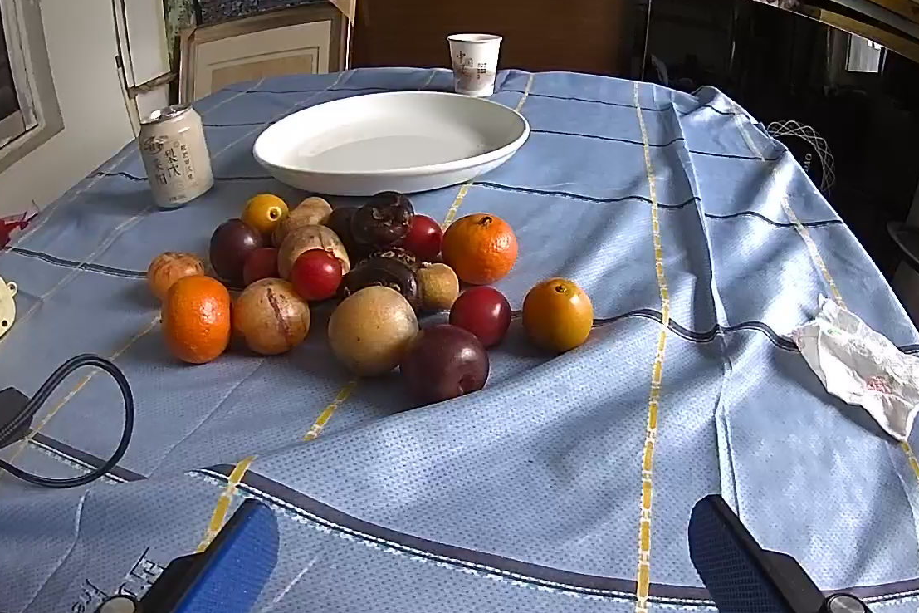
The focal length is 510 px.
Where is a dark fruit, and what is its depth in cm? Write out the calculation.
Location: (443, 363)
Endpoints: (403, 374), (485, 348)
Apparent span = sqrt((485 - 403)**2 + (374 - 348)**2) = 86 px
True span ~ 3.9 cm
Distance from the camera = focal length * true span / apparent span = 510 * 3.9 / 86 = 23.1 cm
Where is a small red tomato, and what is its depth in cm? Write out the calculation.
Location: (481, 311)
Endpoints: (459, 296), (507, 329)
Apparent span = sqrt((507 - 459)**2 + (329 - 296)**2) = 58 px
True span ~ 3.0 cm
Distance from the camera = focal length * true span / apparent span = 510 * 3.0 / 58 = 26.4 cm
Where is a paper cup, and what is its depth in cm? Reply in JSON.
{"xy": [476, 51], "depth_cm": 59.0}
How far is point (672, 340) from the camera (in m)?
0.276
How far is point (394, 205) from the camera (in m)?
0.296
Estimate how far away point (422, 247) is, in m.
0.319
